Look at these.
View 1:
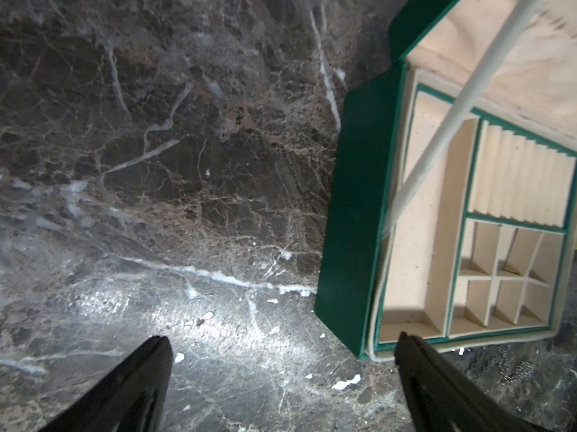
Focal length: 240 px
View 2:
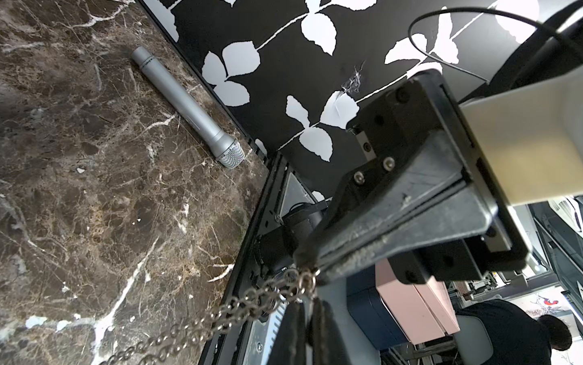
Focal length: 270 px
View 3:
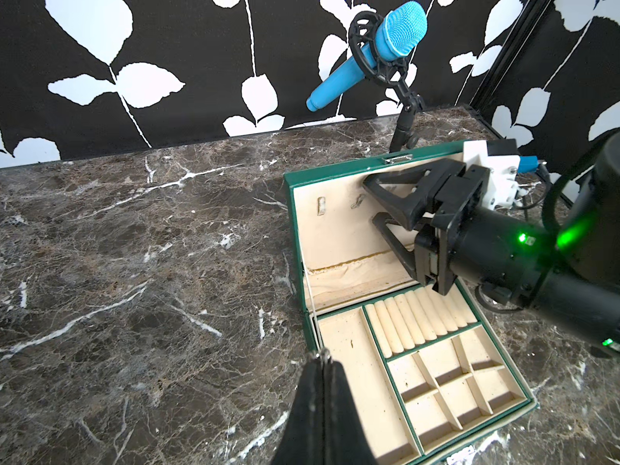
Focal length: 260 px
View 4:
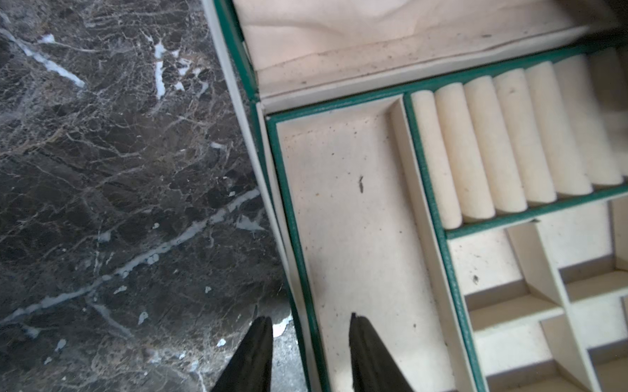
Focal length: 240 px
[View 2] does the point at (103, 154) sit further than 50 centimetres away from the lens No.
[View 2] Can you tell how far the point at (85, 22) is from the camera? 39.4 centimetres.
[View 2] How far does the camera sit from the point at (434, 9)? 53.4 centimetres.
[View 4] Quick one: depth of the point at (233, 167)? 16.5 centimetres.
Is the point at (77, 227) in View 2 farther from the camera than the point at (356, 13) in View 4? Yes.
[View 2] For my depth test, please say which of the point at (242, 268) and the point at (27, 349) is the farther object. The point at (242, 268).
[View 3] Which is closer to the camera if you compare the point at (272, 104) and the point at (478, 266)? The point at (478, 266).
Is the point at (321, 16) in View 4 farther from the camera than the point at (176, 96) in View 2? No.
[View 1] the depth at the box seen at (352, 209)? 17.2 centimetres.
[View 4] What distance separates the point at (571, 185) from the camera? 10.7 centimetres.
